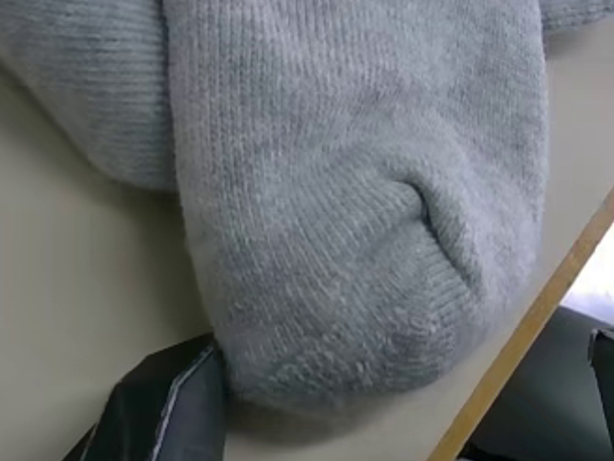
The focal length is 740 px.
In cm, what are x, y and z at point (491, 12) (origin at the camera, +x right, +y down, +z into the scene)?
(2.8, -3.3, 11.4)

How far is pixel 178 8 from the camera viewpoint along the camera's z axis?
0.086 metres

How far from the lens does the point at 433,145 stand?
96 mm

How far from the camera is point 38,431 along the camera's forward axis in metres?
0.084

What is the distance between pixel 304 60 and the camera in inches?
3.57

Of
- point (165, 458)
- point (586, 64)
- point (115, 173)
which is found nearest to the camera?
point (165, 458)

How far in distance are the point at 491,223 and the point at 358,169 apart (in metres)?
0.022

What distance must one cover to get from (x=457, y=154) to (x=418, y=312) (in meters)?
0.026

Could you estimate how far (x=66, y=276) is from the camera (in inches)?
3.49

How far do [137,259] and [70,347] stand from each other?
0.045 feet

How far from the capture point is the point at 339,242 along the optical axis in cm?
8.4

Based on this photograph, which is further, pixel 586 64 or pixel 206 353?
pixel 586 64

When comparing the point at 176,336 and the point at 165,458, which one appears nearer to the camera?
the point at 165,458

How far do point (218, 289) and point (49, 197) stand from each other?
0.024 meters

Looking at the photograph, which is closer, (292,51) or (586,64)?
(292,51)

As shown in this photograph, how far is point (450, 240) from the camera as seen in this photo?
9.0 cm

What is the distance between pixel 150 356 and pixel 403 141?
0.134 feet

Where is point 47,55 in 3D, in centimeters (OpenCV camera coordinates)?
(-2.8, -1.9, 8.3)

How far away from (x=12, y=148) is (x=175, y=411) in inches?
1.58

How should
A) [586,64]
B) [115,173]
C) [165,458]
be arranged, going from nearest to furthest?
1. [165,458]
2. [115,173]
3. [586,64]

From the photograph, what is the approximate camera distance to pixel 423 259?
8.7cm

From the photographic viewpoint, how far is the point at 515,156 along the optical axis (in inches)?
4.27

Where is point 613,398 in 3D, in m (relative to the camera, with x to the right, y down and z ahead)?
(0.037, 0.020, 0.086)
